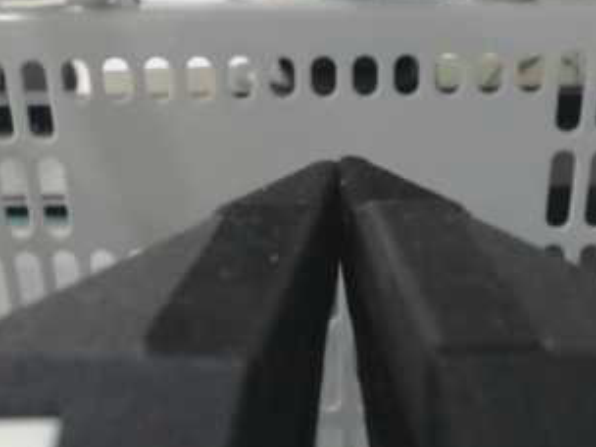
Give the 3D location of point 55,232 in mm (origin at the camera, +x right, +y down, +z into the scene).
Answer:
(-76, 3, 403)

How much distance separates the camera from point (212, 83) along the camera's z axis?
0.39 metres

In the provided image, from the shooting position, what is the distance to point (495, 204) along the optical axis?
0.40 m

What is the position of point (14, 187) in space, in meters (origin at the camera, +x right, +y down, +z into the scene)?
(-0.085, -0.011, 0.382)

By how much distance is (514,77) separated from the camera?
0.38 meters

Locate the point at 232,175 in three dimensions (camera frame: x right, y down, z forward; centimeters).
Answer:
(-2.0, -1.5, 39.8)

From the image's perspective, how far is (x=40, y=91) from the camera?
0.37 meters

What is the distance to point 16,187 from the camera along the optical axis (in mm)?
382

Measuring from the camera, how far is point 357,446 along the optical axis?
1.391 ft

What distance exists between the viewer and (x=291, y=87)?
38.4 cm

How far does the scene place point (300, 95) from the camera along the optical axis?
0.39 metres

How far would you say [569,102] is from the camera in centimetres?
36.4
